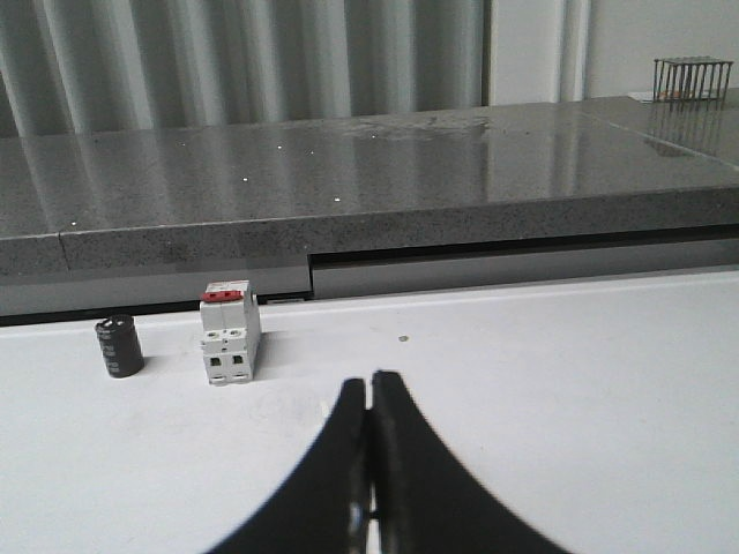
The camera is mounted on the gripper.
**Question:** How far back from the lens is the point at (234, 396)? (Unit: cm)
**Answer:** 45.1 cm

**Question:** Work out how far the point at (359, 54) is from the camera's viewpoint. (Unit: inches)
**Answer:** 40.4 in

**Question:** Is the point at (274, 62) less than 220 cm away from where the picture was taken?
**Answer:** yes

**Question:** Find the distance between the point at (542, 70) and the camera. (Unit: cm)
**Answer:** 107.0 cm

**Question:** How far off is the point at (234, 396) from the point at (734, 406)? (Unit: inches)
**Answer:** 14.5 in

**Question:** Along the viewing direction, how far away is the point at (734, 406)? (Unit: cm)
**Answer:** 40.9 cm

